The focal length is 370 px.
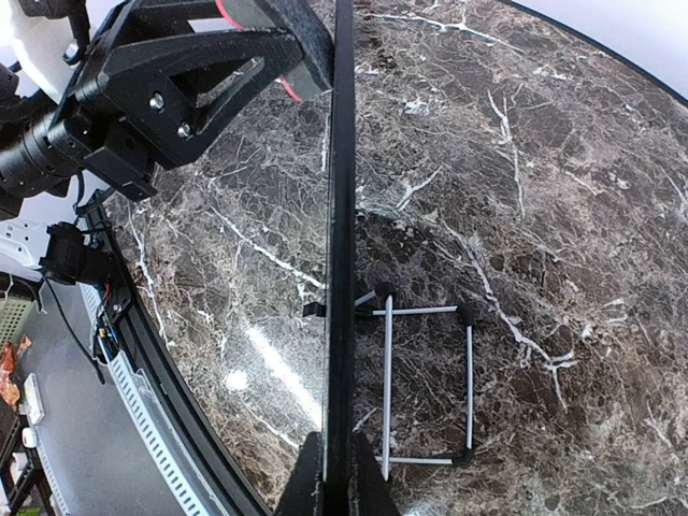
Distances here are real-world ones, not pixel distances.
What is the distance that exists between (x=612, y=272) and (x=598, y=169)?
0.374 ft

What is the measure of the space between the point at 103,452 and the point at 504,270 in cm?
63.5

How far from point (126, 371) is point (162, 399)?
0.093m

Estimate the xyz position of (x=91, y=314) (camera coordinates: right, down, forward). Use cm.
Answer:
(-42.8, 9.8, 54.9)

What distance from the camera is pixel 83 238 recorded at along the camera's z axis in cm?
49.1

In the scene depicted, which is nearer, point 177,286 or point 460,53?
point 460,53

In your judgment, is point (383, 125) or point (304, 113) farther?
point (304, 113)

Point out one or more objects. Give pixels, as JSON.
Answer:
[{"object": "thin wire stand", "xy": [429, 387]}]

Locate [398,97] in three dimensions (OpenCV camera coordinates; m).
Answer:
(0.081, -0.206, 0.436)

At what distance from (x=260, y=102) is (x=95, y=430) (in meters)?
0.602

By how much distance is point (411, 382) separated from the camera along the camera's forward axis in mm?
340

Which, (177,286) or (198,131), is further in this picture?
(177,286)

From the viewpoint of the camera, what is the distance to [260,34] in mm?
119

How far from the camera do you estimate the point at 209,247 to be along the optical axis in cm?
48.1

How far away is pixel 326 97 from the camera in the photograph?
0.480 metres

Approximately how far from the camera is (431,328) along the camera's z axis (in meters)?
0.347

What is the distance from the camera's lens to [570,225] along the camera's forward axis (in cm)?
31.9

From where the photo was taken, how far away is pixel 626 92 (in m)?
0.321
